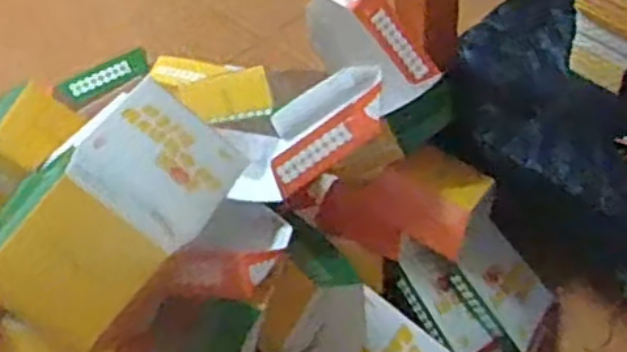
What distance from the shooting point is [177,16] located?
126.0cm

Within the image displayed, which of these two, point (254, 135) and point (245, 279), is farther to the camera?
point (254, 135)

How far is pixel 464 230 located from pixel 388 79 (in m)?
0.159

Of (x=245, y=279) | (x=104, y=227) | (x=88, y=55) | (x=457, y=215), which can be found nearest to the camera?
(x=104, y=227)

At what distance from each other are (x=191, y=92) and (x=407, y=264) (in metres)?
0.289

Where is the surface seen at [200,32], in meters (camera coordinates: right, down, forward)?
(-0.157, -0.204, 1.214)

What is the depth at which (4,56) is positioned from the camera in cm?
121.4

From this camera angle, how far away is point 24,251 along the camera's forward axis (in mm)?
587

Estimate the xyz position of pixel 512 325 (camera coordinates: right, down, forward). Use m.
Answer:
(0.188, 0.140, 0.798)

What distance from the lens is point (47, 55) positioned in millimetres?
1210

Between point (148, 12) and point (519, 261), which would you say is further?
point (148, 12)

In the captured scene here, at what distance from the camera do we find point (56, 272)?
1.937 ft

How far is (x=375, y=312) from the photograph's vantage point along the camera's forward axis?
78.0 cm

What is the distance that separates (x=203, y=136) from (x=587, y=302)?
1.375 ft

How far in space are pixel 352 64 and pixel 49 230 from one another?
34.3 cm

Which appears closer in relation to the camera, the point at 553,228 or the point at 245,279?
the point at 245,279

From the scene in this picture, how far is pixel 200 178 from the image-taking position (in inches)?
26.20

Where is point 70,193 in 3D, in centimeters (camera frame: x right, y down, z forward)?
(-15.9, 1.1, 58.1)

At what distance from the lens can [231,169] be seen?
0.699 metres

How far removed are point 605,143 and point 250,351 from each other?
38.5 cm

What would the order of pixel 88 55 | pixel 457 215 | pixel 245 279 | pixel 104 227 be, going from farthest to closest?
1. pixel 88 55
2. pixel 457 215
3. pixel 245 279
4. pixel 104 227

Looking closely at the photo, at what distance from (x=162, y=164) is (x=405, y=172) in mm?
238

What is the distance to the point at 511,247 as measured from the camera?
2.767 feet
